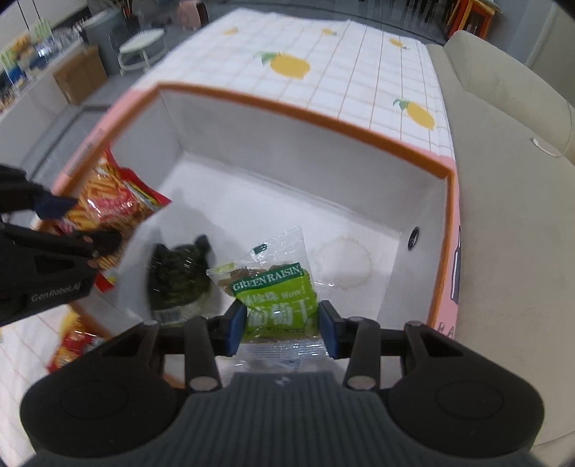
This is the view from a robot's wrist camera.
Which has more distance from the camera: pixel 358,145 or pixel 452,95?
pixel 452,95
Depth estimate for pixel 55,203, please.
approx. 137 mm
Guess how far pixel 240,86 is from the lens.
approx. 388 mm
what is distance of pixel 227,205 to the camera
approx. 291 mm
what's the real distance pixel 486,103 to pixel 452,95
approx. 114 mm
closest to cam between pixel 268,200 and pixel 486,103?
pixel 268,200
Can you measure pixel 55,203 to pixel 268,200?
approx. 212 mm
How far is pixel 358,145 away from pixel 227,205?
approx. 155 mm
